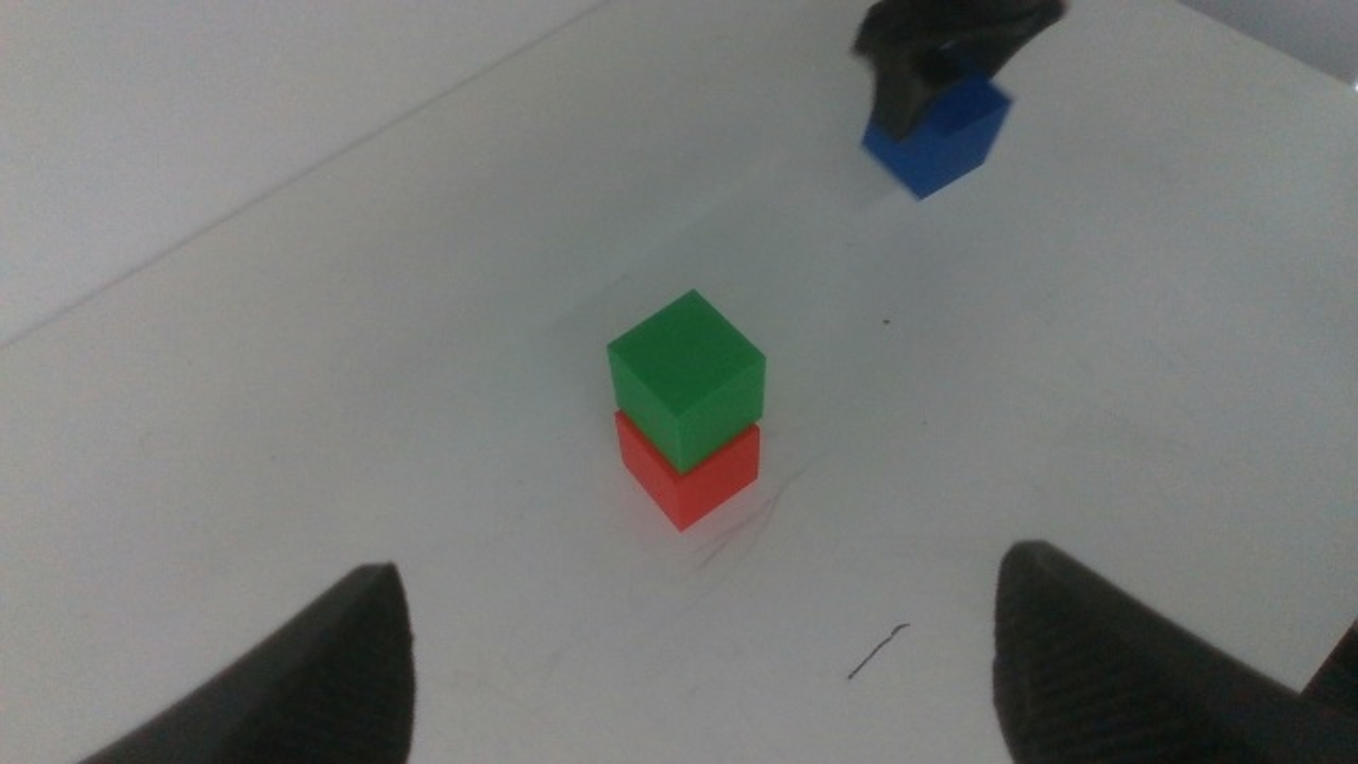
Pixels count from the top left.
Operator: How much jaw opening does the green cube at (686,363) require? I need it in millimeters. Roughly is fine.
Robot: 63 mm
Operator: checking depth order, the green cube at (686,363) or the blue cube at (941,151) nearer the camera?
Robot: The green cube
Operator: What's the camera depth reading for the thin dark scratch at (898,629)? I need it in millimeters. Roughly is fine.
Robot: 450 mm
